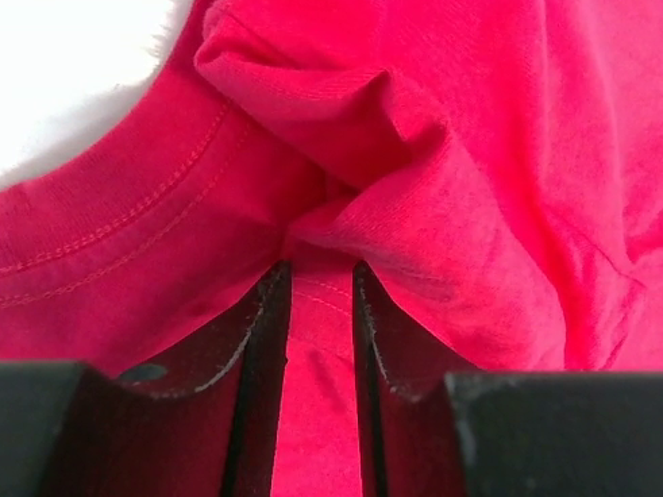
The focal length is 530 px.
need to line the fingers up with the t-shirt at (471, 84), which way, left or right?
right
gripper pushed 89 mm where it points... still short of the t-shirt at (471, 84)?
No.
